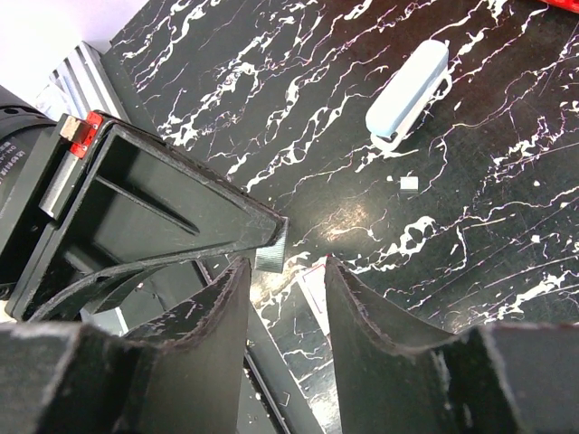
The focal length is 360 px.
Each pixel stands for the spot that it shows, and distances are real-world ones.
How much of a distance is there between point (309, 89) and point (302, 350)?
11.40 inches

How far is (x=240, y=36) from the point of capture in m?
0.467

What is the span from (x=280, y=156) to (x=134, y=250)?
10.62 inches

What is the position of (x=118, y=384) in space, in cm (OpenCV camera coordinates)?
(-2.1, 2.0, 4.2)

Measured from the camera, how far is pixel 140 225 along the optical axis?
0.159 m

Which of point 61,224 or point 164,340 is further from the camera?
point 61,224

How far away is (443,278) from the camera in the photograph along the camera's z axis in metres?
0.320

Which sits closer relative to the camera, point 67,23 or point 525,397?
point 525,397

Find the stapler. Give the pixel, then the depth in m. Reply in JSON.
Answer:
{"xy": [410, 91], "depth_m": 0.316}

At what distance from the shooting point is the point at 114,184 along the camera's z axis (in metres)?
0.151

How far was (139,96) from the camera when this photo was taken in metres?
0.520

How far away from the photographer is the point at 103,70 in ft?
1.894

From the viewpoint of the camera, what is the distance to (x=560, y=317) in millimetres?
282

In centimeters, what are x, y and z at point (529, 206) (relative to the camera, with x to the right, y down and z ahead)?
(20.6, -1.2, 30.5)

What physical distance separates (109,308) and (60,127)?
105 millimetres

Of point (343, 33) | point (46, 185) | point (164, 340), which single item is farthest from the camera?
point (343, 33)

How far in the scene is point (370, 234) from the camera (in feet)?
1.159

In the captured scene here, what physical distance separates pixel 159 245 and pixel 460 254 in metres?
0.266
